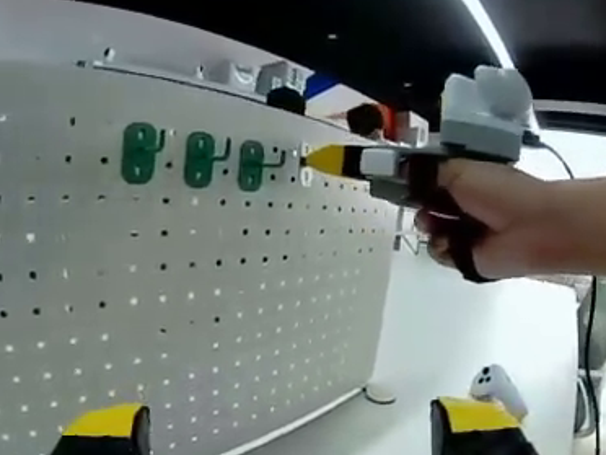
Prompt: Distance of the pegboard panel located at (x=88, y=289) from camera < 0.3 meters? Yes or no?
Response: Yes

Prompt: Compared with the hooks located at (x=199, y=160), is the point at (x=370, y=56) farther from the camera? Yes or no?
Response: Yes

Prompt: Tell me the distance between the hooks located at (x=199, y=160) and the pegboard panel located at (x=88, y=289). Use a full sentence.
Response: The Euclidean distance from the hooks located at (x=199, y=160) to the pegboard panel located at (x=88, y=289) measures 0.13 meters.

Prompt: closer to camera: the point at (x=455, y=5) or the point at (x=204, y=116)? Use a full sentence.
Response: From the camera's viewpoint, the closer of the point at (x=455, y=5) and the point at (x=204, y=116) is the point at (x=204, y=116).

